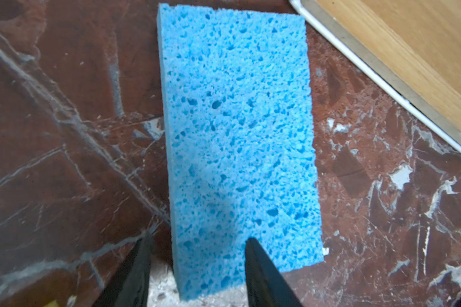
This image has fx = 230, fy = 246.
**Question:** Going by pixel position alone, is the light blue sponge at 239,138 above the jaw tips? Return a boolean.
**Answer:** True.

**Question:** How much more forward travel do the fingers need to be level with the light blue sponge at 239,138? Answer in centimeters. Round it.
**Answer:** Approx. 3 centimeters.

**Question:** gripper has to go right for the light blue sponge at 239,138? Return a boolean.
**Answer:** True

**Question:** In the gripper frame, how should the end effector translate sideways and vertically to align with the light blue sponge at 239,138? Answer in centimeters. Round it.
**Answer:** Right by 2 centimeters; up by 3 centimeters.

